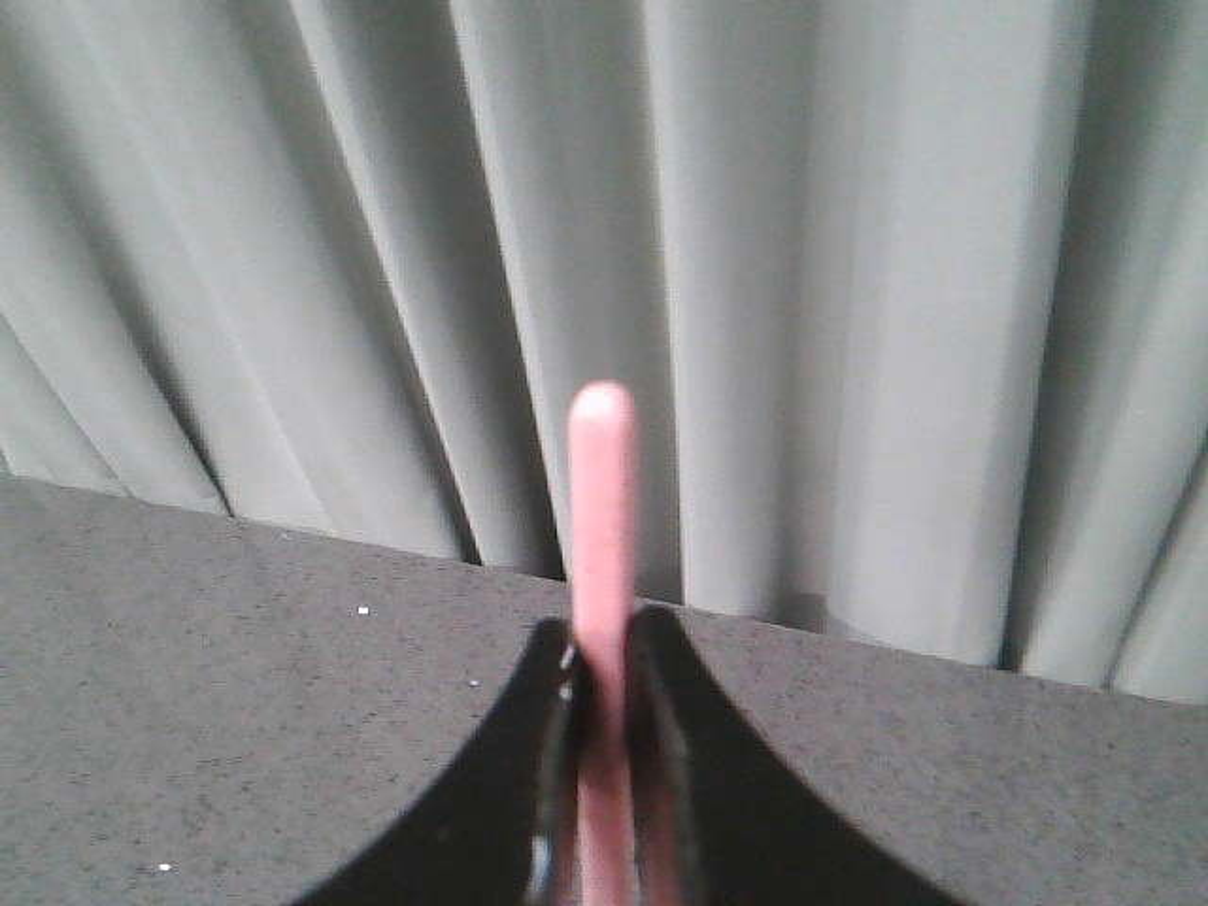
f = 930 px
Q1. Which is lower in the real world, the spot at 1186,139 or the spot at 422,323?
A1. spot at 422,323

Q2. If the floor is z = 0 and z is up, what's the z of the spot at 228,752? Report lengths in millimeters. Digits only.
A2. 0

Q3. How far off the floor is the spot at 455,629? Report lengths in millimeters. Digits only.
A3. 0

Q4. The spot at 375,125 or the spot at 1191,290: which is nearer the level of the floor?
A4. spot at 1191,290

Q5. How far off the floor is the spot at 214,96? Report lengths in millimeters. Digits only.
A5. 317

